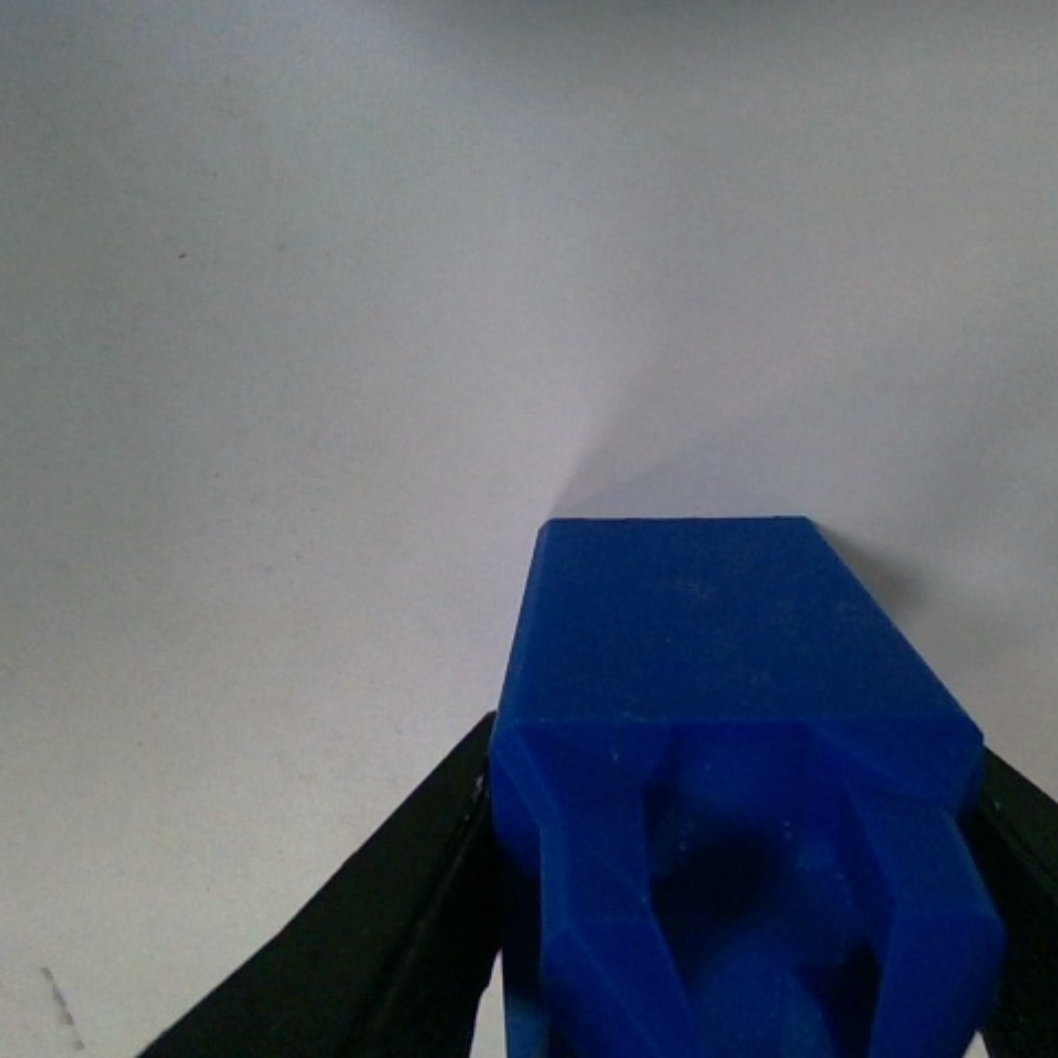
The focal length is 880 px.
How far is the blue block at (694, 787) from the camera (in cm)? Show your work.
Physical span ≈ 4.2 cm
Edges: (492, 787), (975, 787)
Span in pixels = 975 − 492 = 483 px
Distance = focal length × physical span ÷ span in pixels = 880 × 4.2 ÷ 483 = 7.7 cm
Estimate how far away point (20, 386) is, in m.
0.13
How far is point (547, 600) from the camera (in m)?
0.10
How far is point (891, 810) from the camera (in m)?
0.07
